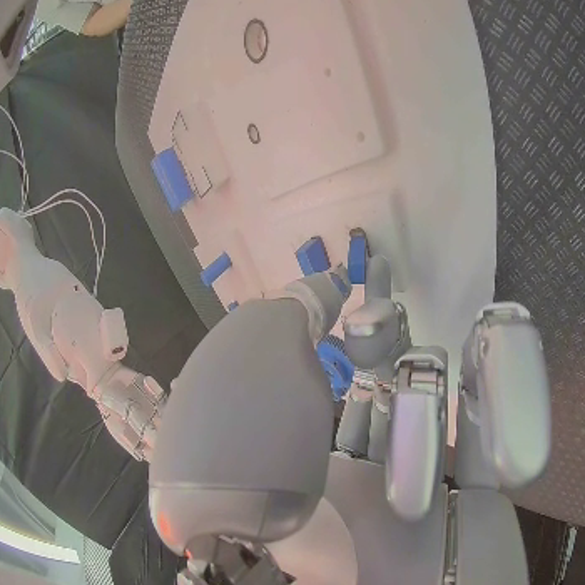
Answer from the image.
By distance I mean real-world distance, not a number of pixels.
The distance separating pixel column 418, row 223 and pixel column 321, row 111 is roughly 0.073 m.
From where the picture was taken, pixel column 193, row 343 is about 1.221 m away.
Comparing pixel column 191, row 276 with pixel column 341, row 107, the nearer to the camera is pixel column 341, row 107.
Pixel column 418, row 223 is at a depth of 0.110 m.
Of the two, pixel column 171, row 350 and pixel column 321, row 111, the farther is pixel column 171, row 350.
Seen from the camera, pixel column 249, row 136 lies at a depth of 0.158 m.
